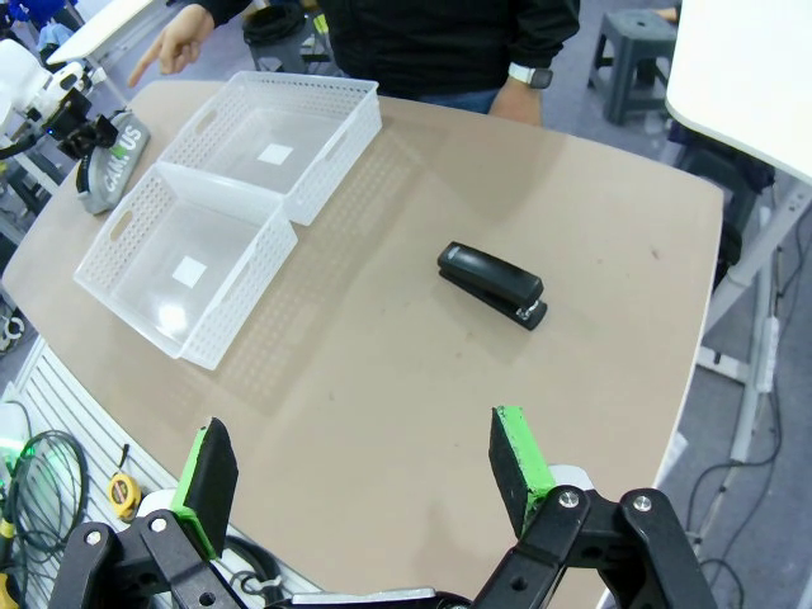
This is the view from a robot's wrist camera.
If I exchange the positions of the yellow tape measure at pixel (x=122, y=491) and the watch at pixel (x=534, y=76), which way does the yellow tape measure at pixel (x=122, y=491) travel in this photo, left or right? right
Pushing the yellow tape measure at pixel (x=122, y=491) from its right side in the image, would it travel toward the middle or the edge of the photo? the edge
